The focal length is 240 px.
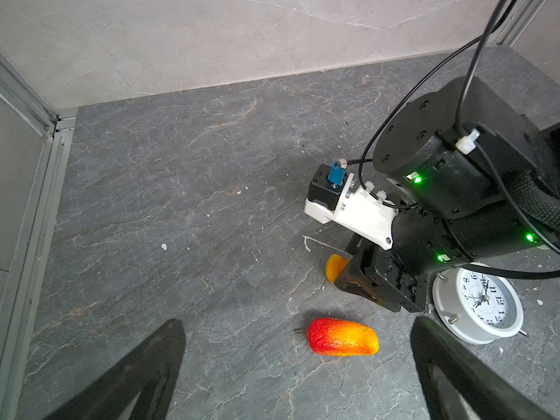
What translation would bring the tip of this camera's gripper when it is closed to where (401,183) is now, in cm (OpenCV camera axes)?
(7.5, -6.5, 5.7)

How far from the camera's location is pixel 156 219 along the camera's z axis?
37.3 centimetres

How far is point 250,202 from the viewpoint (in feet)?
1.26

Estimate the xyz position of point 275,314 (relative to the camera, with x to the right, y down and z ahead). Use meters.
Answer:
(-0.004, 0.125, 0.308)

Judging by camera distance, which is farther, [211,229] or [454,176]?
[211,229]

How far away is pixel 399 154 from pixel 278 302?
23.7 cm

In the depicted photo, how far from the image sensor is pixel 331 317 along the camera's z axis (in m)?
0.30

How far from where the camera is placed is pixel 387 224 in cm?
22.0

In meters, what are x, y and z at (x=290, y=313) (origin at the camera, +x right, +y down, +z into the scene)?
(0.015, 0.125, 0.308)

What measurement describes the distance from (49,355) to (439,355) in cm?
40.1

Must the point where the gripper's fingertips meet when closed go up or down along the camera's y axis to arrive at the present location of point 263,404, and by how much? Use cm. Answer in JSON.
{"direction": "down", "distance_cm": 15.2}

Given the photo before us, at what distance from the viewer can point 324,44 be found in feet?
1.71

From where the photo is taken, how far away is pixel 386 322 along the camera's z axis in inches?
11.79

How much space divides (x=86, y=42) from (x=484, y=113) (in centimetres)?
58.3

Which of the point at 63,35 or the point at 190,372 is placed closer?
the point at 190,372

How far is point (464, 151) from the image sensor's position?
12.3 centimetres

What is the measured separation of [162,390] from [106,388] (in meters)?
0.03

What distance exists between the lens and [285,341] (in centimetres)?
29.4

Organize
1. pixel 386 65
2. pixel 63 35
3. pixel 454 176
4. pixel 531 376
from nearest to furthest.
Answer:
pixel 454 176 < pixel 531 376 < pixel 63 35 < pixel 386 65

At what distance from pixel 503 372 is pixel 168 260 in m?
0.45

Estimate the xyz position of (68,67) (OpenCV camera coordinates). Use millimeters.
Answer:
(-377, -239, 446)

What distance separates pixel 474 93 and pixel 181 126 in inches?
18.36

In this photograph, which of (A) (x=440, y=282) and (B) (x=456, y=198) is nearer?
(B) (x=456, y=198)

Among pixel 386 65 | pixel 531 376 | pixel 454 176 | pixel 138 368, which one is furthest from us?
pixel 386 65

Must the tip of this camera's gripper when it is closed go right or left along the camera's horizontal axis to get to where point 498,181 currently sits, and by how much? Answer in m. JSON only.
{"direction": "right", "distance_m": 0.117}

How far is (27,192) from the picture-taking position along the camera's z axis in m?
0.43

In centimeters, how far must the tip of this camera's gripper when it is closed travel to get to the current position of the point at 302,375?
22.6
